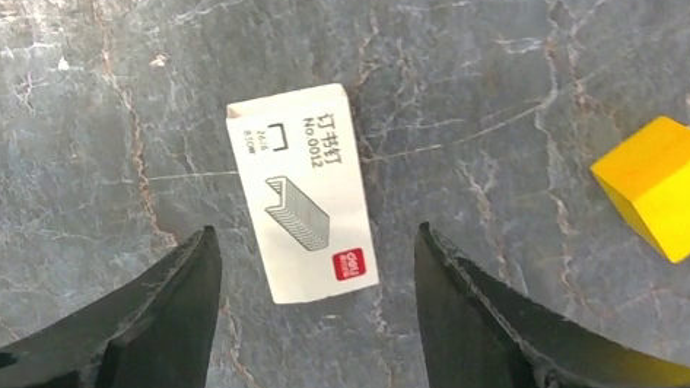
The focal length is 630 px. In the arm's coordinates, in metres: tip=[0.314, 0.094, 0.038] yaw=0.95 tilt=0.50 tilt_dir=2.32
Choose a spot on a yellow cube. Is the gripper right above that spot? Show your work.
Yellow cube: pixel (665, 172)
Going straight down, the gripper lands at: (308, 210)
Offset right in the picture ≈ 0.092 m
Offset up in the picture ≈ 0.009 m
Picture right, in the arm's axes = (cos(yaw), sin(yaw)) = (cos(0.95), sin(0.95)) = (0.582, 0.813)
Picture up, in the arm's axes = (-sin(yaw), cos(yaw)) = (-0.813, 0.582)
Move = offset right · picture right + offset up · picture up = 0.092 · (0.582, 0.813) + 0.009 · (-0.813, 0.582) = (0.046, 0.080) m
Goal = tip + move = (0.314, 0.094) + (0.046, 0.080) = (0.360, 0.174) m
Distance to move = √(0.046² + 0.080²) = 0.092 m
Lined up (within 0.02 m)? 0.092 ≥ 0.02, so no
